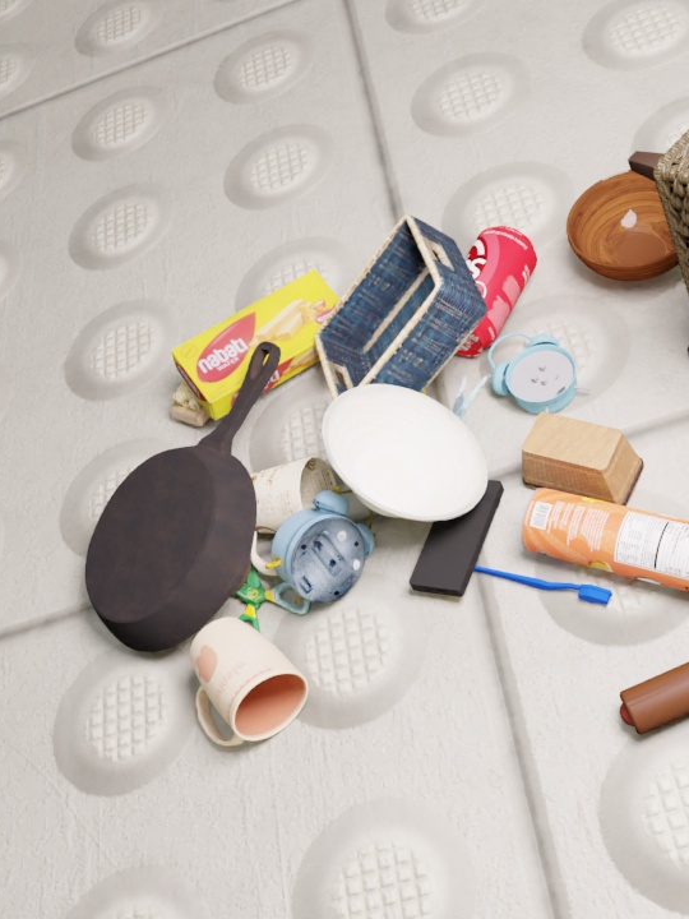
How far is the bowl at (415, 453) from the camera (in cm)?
117.5
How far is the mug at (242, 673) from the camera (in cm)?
112.4
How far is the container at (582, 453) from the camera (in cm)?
114.8
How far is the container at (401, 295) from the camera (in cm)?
125.4
